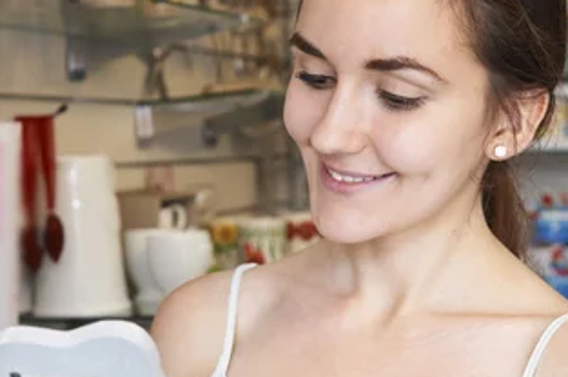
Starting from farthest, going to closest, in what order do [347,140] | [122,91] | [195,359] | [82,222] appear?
1. [122,91]
2. [82,222]
3. [195,359]
4. [347,140]

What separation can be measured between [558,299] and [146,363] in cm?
54

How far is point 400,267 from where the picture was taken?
1297mm

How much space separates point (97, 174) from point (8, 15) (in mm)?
305

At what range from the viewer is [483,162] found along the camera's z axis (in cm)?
127

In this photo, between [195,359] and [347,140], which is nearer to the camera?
[347,140]

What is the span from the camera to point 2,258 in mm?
1911

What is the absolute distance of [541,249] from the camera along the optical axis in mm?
3359

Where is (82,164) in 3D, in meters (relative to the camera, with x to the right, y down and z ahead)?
(-0.34, -0.04, 2.11)

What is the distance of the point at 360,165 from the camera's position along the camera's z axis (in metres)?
1.14

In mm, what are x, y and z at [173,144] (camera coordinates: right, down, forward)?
(-260, -104, 2892)

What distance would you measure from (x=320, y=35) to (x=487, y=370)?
37 centimetres

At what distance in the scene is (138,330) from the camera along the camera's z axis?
2.83 ft

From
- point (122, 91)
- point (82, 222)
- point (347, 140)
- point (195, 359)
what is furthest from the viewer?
point (122, 91)

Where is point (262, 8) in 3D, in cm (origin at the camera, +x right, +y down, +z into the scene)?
(-6, -50, 344)

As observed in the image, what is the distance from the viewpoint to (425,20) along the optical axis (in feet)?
3.76

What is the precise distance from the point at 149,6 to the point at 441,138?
116 cm

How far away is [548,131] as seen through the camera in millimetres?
1390

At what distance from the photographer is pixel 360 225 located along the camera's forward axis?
116cm

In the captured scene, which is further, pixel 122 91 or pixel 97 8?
pixel 122 91

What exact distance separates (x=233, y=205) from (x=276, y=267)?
6.25ft

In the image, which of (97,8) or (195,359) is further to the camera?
(97,8)

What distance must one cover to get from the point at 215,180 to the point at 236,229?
573 millimetres
